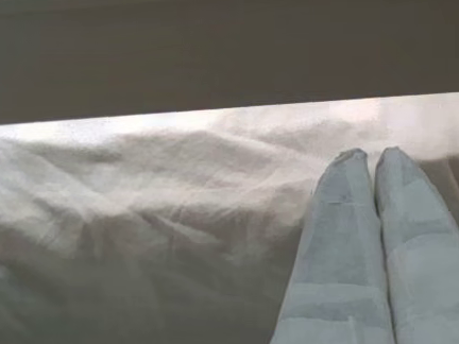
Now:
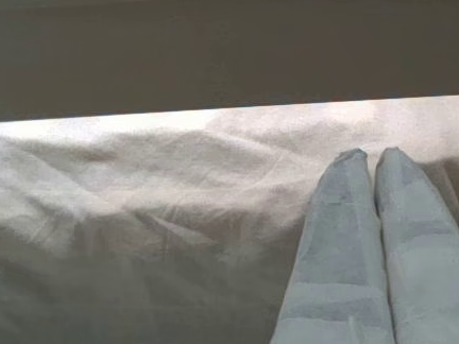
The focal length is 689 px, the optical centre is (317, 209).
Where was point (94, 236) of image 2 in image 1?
[100, 237]
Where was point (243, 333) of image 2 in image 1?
[251, 332]
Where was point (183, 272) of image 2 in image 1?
[190, 272]
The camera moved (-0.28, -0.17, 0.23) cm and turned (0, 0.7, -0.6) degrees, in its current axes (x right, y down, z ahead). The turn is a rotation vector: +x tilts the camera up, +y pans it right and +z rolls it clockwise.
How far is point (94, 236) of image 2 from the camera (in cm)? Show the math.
Same point in image 1: (100, 237)
Lens distortion: small
With the camera's turn undone = (100, 237) rotated by (0, -0.7, 0.6) degrees = (90, 235)
Shift in x = 90 - 94 = -4 px, too small to triangulate
Depth by eye ≈ 74.7 cm
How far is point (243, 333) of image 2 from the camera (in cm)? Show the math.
Same point in image 1: (251, 332)
Lens distortion: small
With the camera's turn undone = (251, 332) rotated by (0, -0.7, 0.6) degrees = (241, 331)
Shift in x = 241 - 243 = -2 px, too small to triangulate
Depth by eye ≈ 78.2 cm
